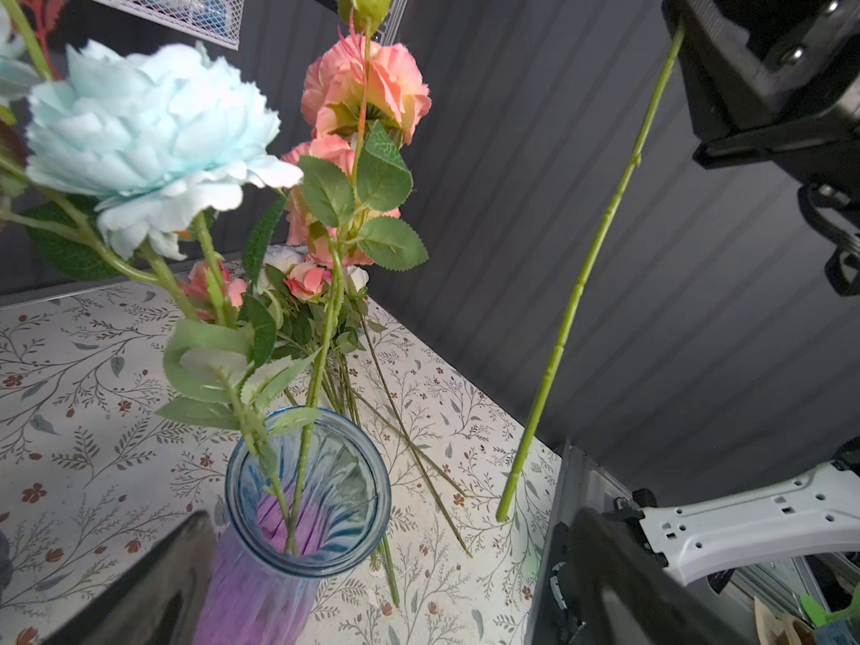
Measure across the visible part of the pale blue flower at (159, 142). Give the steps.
Physical size ≈ 6.1 cm
Edges: (100, 211), (228, 63)
Size in pixels = √((228 − 100)² + (211 − 63)²) = 196 px
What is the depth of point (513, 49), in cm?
60.9
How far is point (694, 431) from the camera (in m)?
0.63
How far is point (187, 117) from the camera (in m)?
0.10
